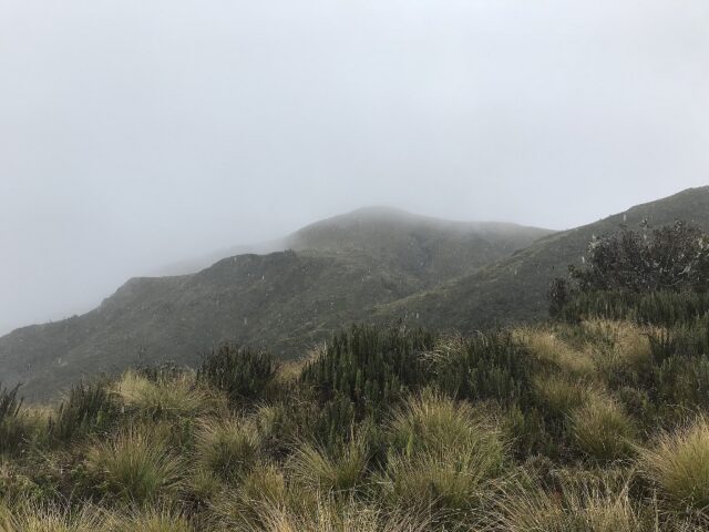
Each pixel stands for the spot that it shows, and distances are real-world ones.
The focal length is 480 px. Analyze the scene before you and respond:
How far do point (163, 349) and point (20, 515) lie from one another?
214 ft

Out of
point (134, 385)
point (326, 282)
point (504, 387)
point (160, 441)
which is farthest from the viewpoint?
point (326, 282)

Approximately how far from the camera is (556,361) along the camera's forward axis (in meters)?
7.68

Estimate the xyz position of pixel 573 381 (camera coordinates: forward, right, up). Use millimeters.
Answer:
(6414, 2929, -1550)

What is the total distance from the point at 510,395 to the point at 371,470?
2.46m

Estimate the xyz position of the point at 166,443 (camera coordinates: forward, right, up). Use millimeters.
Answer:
(5547, -2174, -2059)

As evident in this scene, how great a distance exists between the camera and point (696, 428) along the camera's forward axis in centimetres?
411

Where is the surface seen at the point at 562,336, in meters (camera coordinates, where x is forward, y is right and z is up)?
(10.07, 4.37, -1.48)

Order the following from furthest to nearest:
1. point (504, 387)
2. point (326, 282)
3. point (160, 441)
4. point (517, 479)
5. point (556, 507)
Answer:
point (326, 282) > point (504, 387) > point (160, 441) > point (517, 479) > point (556, 507)

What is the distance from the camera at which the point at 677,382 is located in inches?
235

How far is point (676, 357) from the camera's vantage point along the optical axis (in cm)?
681

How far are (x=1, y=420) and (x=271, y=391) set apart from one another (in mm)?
3879

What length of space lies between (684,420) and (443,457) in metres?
2.78

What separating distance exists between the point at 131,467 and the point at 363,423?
2.44 metres

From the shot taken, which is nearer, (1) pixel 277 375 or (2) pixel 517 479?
(2) pixel 517 479

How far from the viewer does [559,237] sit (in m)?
57.2

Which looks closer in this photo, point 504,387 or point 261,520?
point 261,520

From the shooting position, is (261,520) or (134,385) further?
(134,385)

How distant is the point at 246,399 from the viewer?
304 inches

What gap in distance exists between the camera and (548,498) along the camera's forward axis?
12.2 feet

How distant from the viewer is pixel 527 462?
4.58 m

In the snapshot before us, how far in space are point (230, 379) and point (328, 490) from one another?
13.5 ft

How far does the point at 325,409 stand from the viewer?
5.98 metres
